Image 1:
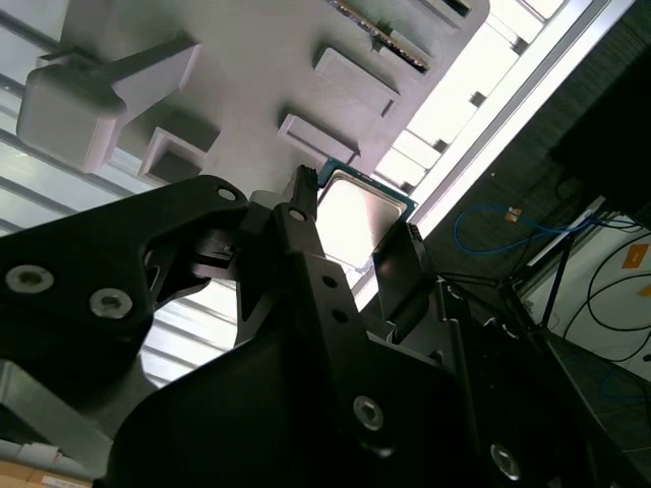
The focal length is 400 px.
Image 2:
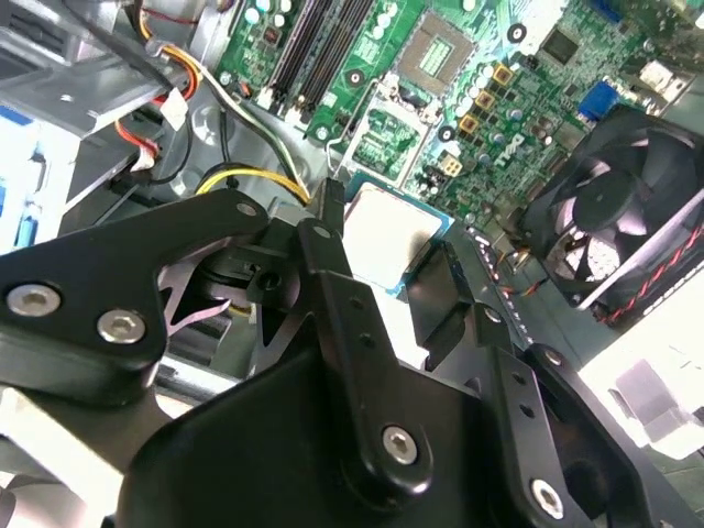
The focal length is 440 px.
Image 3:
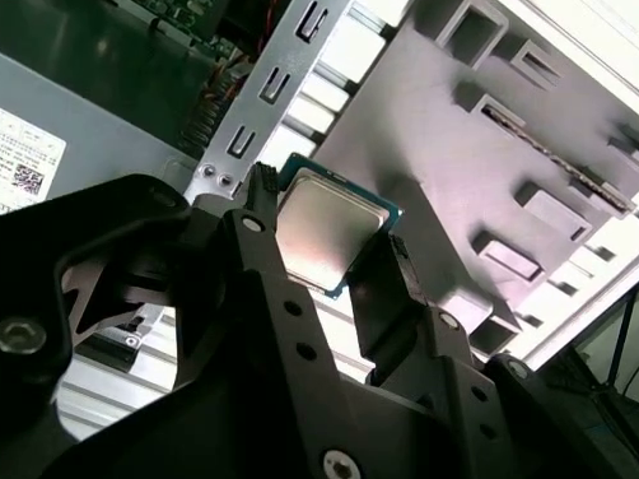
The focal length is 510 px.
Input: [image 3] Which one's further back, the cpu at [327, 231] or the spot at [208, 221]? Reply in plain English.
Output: The cpu at [327, 231], I'd say.
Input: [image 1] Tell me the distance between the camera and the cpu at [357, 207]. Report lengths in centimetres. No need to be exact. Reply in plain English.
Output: 15 cm from the camera.
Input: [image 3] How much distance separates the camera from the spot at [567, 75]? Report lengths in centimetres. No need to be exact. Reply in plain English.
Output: Close to 34 cm.
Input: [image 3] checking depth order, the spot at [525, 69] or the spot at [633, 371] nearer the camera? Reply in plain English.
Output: the spot at [525, 69]
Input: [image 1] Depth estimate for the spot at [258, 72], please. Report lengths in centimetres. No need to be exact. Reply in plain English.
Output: Roughly 26 cm from the viewpoint.
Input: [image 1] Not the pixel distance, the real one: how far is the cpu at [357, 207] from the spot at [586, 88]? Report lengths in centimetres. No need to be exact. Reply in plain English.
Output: Close to 124 cm.
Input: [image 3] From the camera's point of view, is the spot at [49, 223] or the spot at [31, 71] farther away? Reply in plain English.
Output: Looks like the spot at [31, 71].
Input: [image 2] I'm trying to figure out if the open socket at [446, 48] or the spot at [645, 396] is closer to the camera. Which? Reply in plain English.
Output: The open socket at [446, 48], by the look of it.
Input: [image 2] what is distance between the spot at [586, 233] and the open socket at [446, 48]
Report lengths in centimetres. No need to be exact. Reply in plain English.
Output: I'd say 14 cm.
